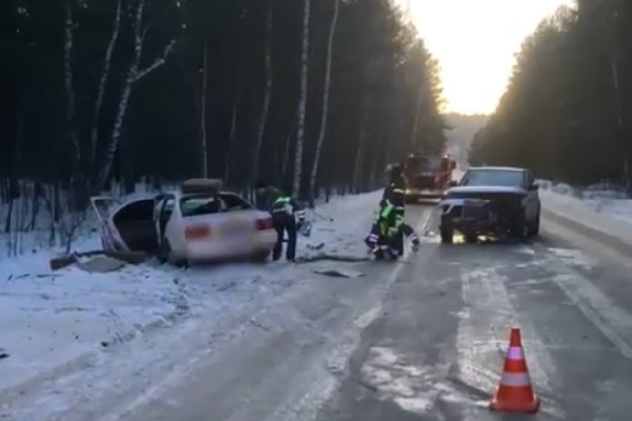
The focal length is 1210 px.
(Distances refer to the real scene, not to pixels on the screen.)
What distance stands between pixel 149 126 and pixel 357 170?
22.9m

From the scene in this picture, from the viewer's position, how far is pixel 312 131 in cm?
5809

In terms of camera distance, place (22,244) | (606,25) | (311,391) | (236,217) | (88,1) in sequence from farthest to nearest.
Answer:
(606,25), (88,1), (22,244), (236,217), (311,391)

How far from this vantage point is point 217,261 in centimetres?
2084

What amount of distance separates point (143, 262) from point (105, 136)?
28.5 m

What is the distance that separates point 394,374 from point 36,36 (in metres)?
30.4

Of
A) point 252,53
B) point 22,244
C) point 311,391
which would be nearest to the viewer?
point 311,391

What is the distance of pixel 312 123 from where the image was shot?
190ft

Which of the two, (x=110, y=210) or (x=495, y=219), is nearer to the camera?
(x=110, y=210)

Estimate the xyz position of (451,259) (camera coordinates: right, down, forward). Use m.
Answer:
(2.68, 0.97, 23.89)

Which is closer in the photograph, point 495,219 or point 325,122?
point 495,219

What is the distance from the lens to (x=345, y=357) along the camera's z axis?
11.7 meters

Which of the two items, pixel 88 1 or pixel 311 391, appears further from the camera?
pixel 88 1

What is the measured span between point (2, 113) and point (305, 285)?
2684 cm

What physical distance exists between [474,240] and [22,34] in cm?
1729

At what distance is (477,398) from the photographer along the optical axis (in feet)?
31.7

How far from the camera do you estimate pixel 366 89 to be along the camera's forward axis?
5719 centimetres

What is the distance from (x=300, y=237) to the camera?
28.7 m

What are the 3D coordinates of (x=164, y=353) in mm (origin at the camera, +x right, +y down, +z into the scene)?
(-1473, 1397, 11758)

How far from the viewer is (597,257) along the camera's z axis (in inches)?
966

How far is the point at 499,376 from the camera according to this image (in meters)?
10.6

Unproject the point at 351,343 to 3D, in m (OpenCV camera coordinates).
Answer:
(0.37, 1.39, 12.59)

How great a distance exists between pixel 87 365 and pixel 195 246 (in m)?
9.53
